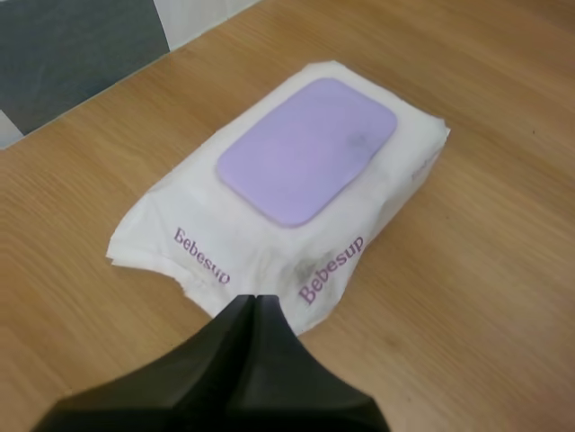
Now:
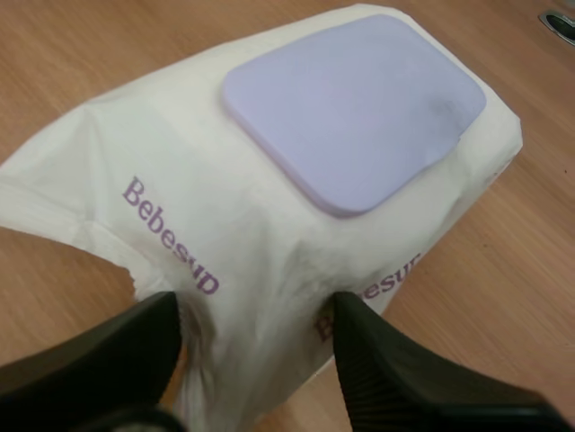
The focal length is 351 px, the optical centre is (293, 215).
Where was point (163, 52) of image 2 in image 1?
[186, 126]
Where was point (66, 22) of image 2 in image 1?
[122, 124]
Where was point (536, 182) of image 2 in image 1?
[500, 149]
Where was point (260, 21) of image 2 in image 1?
[250, 75]
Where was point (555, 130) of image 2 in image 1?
[525, 93]
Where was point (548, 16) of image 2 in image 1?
out of view
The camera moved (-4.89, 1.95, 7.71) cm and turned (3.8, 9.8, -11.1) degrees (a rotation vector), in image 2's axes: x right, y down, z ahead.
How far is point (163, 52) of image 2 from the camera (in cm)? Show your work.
In image 1: (186, 126)
Lens distortion: small
Without the rotation = (186, 126) rotated by (-3.8, -9.8, 11.1) degrees = (137, 120)
Disparity in y = 120 - 52 = 68 px
Pixels from centre = 120 - 215 = -95 px
Depth = (focal length · move down - pixels from centre · move ahead) / disparity = (351 · 1.95 - (-95) · 7.71) / 68 = (684.45 - (-732.45)) / 68 = 1416.9 / 68 = 20.8 cm
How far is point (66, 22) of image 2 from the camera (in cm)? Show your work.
In image 1: (122, 124)
Lens distortion: small
Without the rotation = (122, 124) rotated by (-3.8, -9.8, 11.1) degrees = (66, 101)
Disparity in y = 101 - 22 = 79 px
Pixels from centre = 101 - 215 = -114 px
Depth = (focal length · move down - pixels from centre · move ahead) / disparity = (351 · 1.95 - (-114) · 7.71) / 79 = (684.45 - (-878.94)) / 79 = 1563.39 / 79 = 19.8 cm
